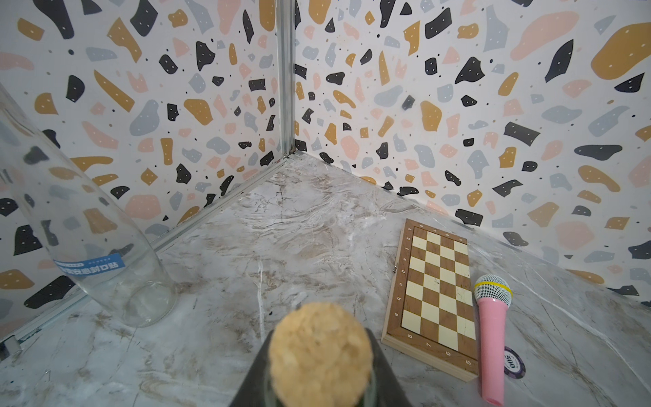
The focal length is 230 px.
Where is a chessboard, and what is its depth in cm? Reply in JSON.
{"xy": [430, 311], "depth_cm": 34.1}
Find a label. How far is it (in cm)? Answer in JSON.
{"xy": [96, 266], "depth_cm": 22.9}
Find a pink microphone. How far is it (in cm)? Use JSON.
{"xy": [493, 294], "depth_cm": 35.8}
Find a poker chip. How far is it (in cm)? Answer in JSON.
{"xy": [514, 366], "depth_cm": 32.6}
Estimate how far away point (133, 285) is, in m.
0.28
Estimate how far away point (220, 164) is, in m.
0.54
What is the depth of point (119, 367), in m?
0.29
